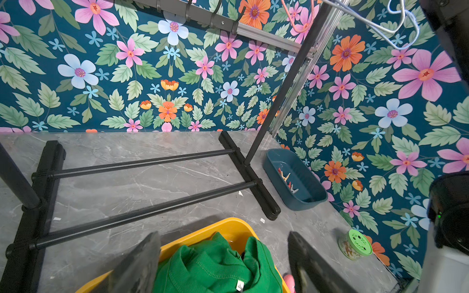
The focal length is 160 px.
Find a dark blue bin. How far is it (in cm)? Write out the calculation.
Location: (311, 194)
Edge pixels: (271, 149), (312, 207)
Span in pixels = sqrt((312 - 271)^2 + (207 - 149)^2) = 71 px
Physical span ≈ 26.2 cm
Depth = focal length * physical span / span in pixels = 160 * 26.2 / 71 = 59.0 cm
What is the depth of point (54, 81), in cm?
45.2
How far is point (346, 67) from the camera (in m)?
0.64
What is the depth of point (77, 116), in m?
0.53
